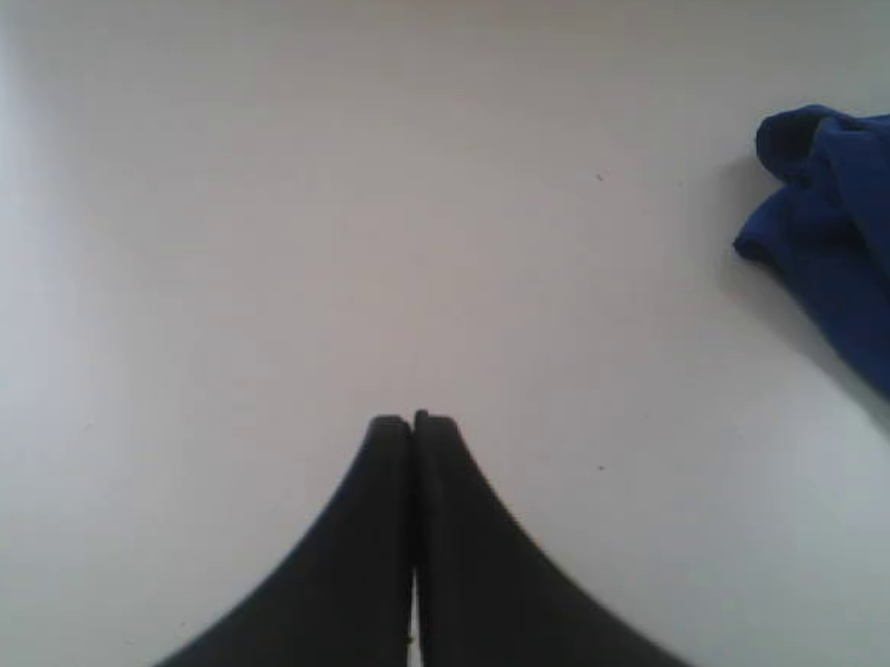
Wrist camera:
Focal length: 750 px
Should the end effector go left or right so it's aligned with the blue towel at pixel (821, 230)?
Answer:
right
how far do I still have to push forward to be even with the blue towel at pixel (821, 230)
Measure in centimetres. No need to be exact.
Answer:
24 centimetres
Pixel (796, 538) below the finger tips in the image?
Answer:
yes
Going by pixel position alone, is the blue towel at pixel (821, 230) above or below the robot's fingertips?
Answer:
above
